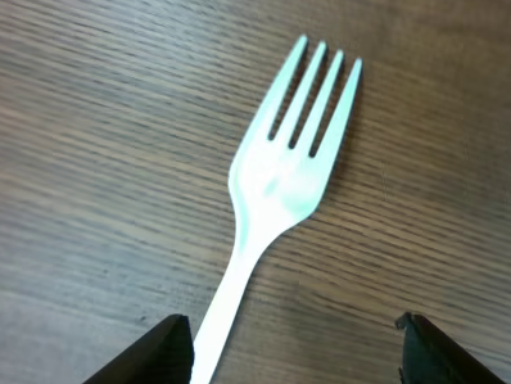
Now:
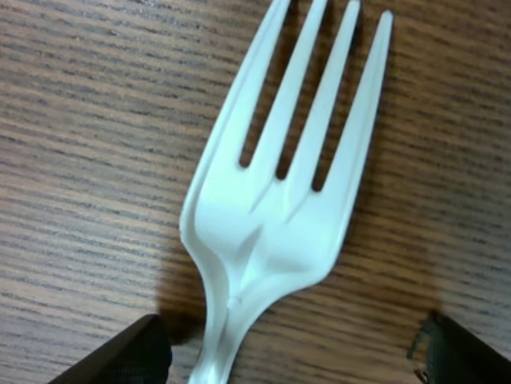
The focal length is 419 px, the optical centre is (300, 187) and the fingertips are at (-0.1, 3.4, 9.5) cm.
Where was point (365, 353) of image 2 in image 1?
[362, 290]
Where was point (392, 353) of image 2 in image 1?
[382, 291]
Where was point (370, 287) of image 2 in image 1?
[369, 239]
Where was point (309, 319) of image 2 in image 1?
[325, 261]
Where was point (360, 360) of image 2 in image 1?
[358, 294]
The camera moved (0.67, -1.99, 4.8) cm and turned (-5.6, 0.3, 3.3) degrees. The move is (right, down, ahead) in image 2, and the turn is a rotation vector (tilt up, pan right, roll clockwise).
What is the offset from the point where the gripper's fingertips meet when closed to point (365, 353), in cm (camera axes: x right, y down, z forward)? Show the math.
Match in image 1: (362, 290)
Lens distortion: small
Without the rotation = (362, 290) rotated by (5.6, -0.3, -3.3) degrees = (363, 244)
Disparity in y = 244 - 353 = -109 px
Pixels from centre = 244 - 187 = 57 px
Depth = (focal length * move down - pixels from centre * move ahead) / disparity = (419 * (-1.99) - 57 * 4.8) / (-109) = (-833.81 - 273.6) / (-109) = -1107.41 / (-109) = 10.2 cm
Right of the camera = (x - centre x) * depth / focal length = (365 - 300) * 10.2 / 419 = 1.6 cm
Down from the camera = (y - centre y) * depth / focal length = (353 - 187) * 10.2 / 419 = 4.0 cm
From the fingertips = (right, down, depth) - fingertips = (1.6, 4.0, 10.2) - (-0.1, 3.4, 9.5) = (1.7, 0.6, 0.7) cm
Between the fingers? yes
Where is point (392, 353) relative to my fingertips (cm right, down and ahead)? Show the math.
Match in image 1: (382, 291)
Lens distortion: small
Without the rotation = (382, 291) rotated by (5.6, -0.3, -3.3) degrees = (383, 244)
Disparity in y = 244 - 353 = -109 px
Pixels from centre = 244 - 187 = 57 px
Depth = (focal length * move down - pixels from centre * move ahead) / disparity = (419 * (-1.99) - 57 * 4.8) / (-109) = (-833.81 - 273.6) / (-109) = -1107.41 / (-109) = 10.2 cm
Right of the camera = (x - centre x) * depth / focal length = (392 - 300) * 10.2 / 419 = 2.2 cm
Down from the camera = (y - centre y) * depth / focal length = (353 - 187) * 10.2 / 419 = 4.0 cm
From the fingertips = (right, down, depth) - fingertips = (2.2, 4.0, 10.2) - (-0.1, 3.4, 9.5) = (2.3, 0.6, 0.7) cm
Between the fingers? maybe
